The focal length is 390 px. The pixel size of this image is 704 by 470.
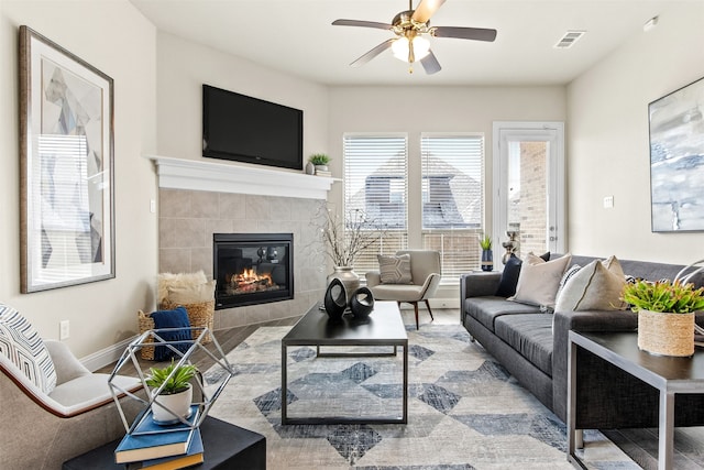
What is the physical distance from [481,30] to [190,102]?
2830mm

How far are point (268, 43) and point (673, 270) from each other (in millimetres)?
3864

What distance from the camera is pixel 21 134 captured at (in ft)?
7.23

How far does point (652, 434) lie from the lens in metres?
1.90

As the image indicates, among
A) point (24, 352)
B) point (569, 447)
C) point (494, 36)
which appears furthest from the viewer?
point (494, 36)

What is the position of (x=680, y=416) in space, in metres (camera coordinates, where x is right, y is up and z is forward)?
(1.49, -0.82, 1.77)

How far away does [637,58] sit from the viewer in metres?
3.66

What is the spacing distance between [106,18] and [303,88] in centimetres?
228

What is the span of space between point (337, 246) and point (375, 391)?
2791 millimetres

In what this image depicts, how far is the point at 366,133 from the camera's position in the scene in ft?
16.8

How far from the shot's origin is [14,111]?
219cm

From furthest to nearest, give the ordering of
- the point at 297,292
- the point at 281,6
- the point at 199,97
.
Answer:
the point at 297,292 → the point at 199,97 → the point at 281,6

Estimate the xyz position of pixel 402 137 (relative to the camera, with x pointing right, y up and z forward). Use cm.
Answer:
(66, 129, 514)

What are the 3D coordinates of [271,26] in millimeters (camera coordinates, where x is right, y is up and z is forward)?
(-755, 1940, 3645)

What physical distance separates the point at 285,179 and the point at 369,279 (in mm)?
1489

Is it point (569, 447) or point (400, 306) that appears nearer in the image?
point (569, 447)

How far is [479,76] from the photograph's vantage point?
4754mm

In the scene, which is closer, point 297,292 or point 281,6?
point 281,6

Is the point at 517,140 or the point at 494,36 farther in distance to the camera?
the point at 517,140

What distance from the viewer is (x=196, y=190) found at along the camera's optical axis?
390 centimetres

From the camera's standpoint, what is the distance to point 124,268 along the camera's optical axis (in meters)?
3.22

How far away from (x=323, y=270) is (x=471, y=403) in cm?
302

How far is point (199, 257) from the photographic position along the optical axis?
3939mm
